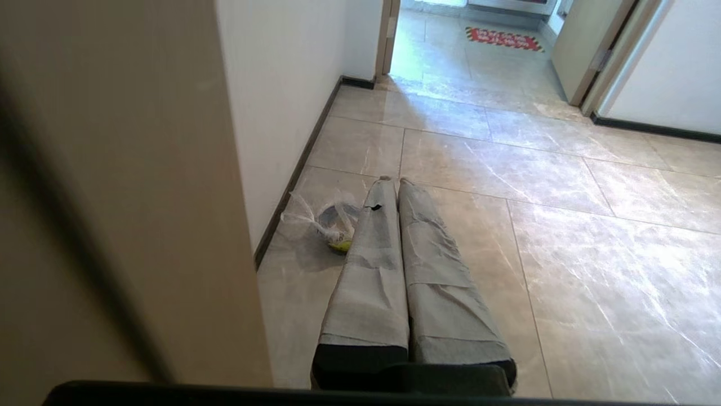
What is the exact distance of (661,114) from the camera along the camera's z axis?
1.810 m

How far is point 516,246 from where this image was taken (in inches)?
45.62

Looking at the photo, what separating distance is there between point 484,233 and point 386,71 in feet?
4.073

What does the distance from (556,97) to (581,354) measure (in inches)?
64.95

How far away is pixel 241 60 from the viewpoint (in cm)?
70.5

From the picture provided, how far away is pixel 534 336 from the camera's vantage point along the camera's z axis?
36.33 inches

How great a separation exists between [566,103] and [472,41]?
1055mm

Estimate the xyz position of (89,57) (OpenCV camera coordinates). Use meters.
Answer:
(-0.115, -0.065, 0.156)

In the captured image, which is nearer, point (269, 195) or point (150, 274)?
point (150, 274)

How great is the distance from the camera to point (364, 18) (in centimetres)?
172.9

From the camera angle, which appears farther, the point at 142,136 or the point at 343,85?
the point at 343,85

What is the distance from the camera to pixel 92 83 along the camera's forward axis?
159 mm

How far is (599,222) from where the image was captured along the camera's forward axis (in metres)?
1.286

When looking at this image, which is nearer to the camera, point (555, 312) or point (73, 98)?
point (73, 98)

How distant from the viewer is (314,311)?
91.5cm

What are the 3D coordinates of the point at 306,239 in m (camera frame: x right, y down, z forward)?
(-0.158, 0.090, 1.091)

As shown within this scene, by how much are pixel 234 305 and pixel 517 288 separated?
0.866 m

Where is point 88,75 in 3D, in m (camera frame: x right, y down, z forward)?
(-0.116, -0.057, 0.156)

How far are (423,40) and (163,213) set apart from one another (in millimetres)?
2783

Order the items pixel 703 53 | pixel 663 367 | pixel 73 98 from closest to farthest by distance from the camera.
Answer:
pixel 73 98 < pixel 663 367 < pixel 703 53

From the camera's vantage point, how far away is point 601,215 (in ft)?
4.312

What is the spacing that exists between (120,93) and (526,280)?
3.590 feet

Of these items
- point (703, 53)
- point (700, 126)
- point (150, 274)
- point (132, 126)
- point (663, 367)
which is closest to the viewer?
point (132, 126)
